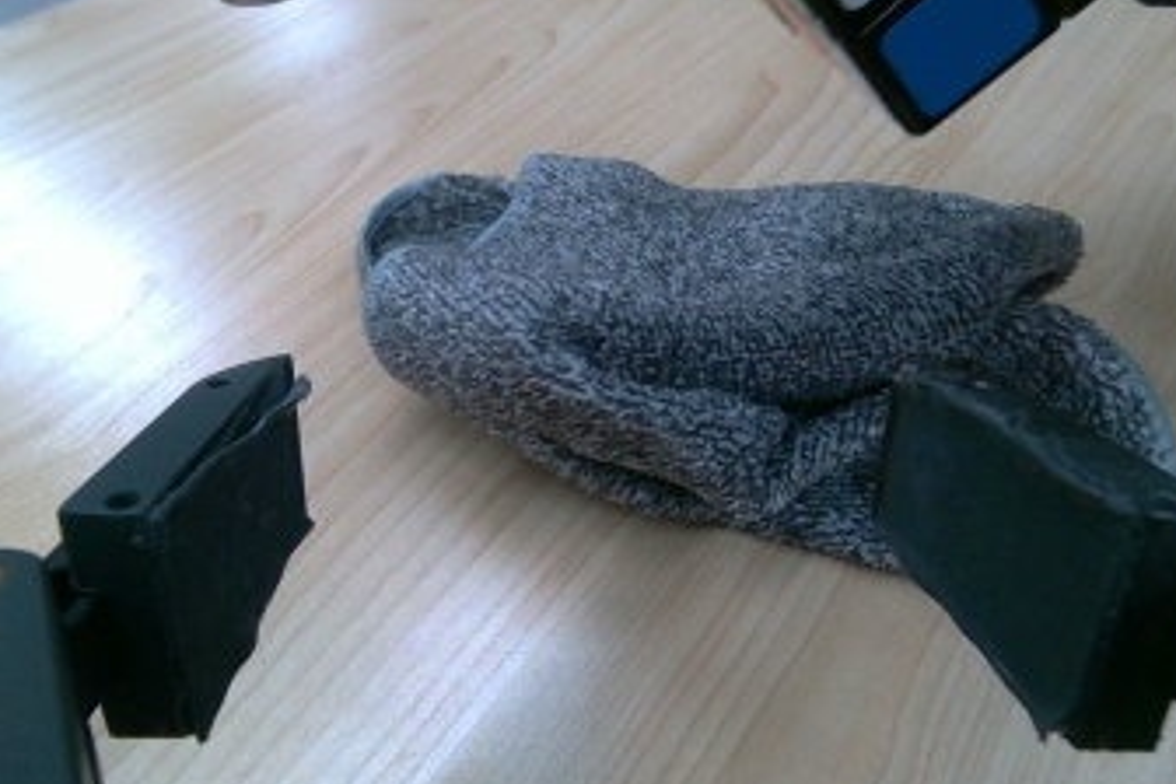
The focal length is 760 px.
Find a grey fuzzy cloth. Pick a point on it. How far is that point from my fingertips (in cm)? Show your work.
Where the fingertips would meet: at (581, 402), depth ≈ 11.2 cm
Grey fuzzy cloth: at (670, 330), depth ≈ 14.1 cm
Ahead = object depth - fingertip depth = 14.1 - 11.2 = 2.9 cm
Right of the fingertips ≈ 1.9 cm
Down from the fingertips ≈ -1.3 cm
Distance = √(ahead² + right² + down²) = √(2.9² + 1.9² + (-1.3)²) = 3.7 cm
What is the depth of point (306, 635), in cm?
16.0
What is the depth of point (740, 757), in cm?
14.0
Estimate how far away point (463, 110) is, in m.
0.30
